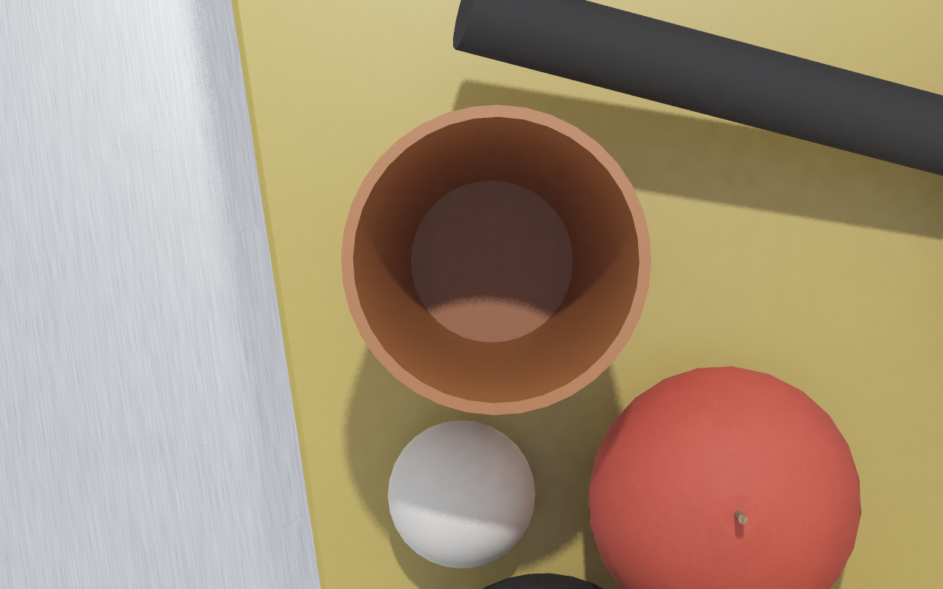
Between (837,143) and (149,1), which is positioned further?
(149,1)

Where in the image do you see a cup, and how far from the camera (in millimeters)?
(496, 260), 678 millimeters

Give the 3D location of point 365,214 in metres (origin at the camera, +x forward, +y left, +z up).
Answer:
(0.575, 0.027, 0.020)

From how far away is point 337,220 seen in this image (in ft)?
2.236

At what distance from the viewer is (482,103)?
2.235 ft

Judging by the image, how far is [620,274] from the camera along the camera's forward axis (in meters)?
0.593

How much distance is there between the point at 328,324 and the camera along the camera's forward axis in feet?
2.237

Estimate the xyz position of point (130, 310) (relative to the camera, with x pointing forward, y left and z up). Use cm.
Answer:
(131.2, 19.7, -0.9)

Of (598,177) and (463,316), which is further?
(463,316)

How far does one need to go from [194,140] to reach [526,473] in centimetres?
69.5

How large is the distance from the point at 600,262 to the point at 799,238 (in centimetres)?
8.3

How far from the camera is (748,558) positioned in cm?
61.3

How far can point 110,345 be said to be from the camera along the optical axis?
1312 millimetres

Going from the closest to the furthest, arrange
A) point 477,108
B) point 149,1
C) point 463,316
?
point 477,108, point 463,316, point 149,1

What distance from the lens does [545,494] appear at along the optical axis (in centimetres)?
68.2

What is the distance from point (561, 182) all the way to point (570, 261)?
4.9cm

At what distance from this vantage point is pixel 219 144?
1311 mm

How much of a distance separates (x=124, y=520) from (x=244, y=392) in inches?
4.00
